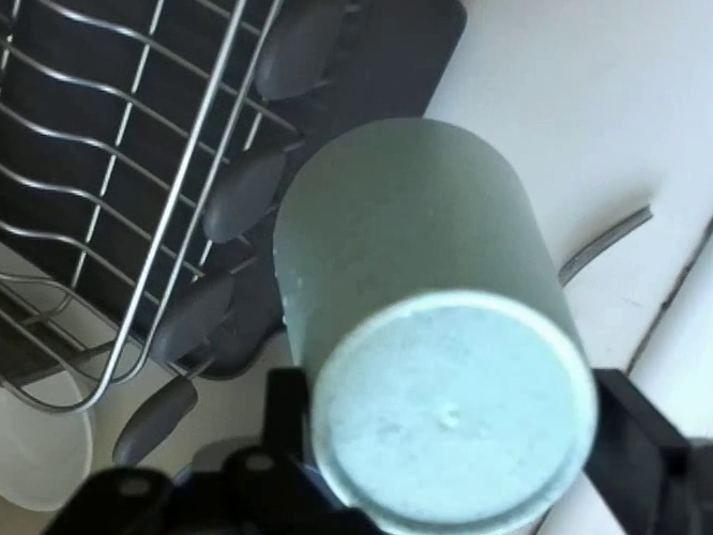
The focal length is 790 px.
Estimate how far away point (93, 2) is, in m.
0.418
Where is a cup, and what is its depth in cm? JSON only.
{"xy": [431, 334], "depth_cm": 14.9}
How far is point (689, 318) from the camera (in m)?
0.338
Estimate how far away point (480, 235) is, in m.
0.162
